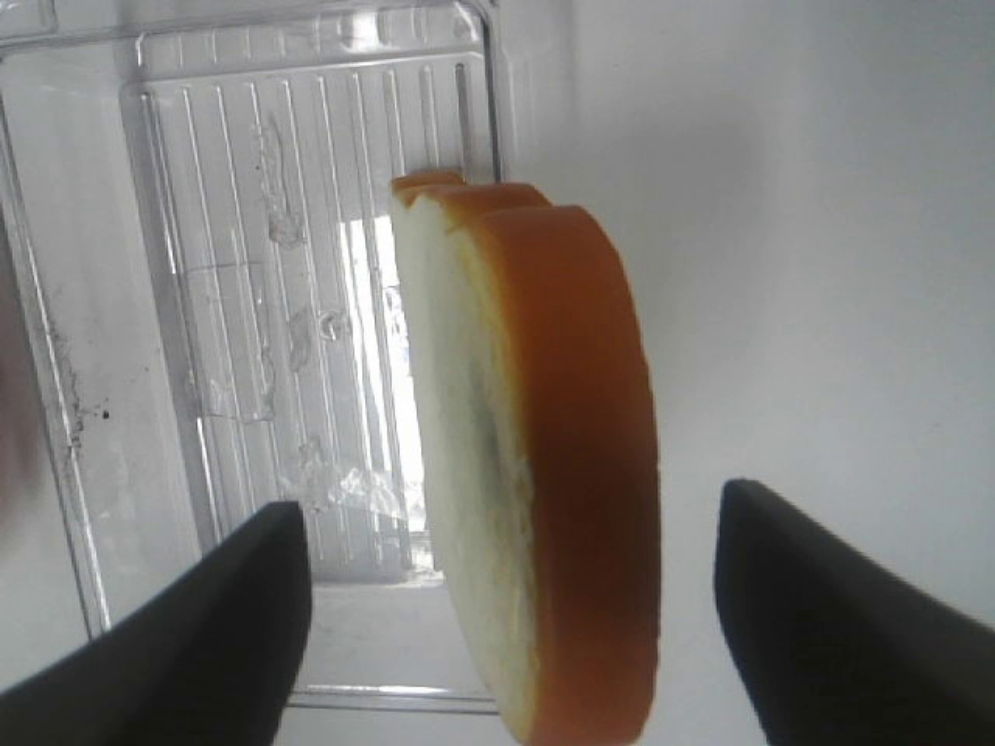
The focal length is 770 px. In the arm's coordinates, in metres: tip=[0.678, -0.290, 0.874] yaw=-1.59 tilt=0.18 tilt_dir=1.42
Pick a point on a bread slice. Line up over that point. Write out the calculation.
Bread slice: pixel (529, 465)
Going straight down, the gripper lands at: (499, 543)
Offset right in the picture ≈ 0.005 m
Offset up in the picture ≈ 0.016 m
Picture right, in the arm's axes = (cos(yaw), sin(yaw)) = (cos(-1.59), sin(-1.59)) = (-0.019, -1.000)
Picture up, in the arm's axes = (-sin(yaw), cos(yaw)) = (1.000, -0.019)
Move = offset right · picture right + offset up · picture up = 0.005 · (-0.019, -1.000) + 0.016 · (1.000, -0.019) = (0.016, -0.005) m
Target = tip + move = (0.678, -0.290) + (0.016, -0.005) = (0.694, -0.295) m
Length of the move = √(0.016² + (-0.005)²) = 0.017 m
Already lined up (within 0.02 m)? 0.017 < 0.02, so yes
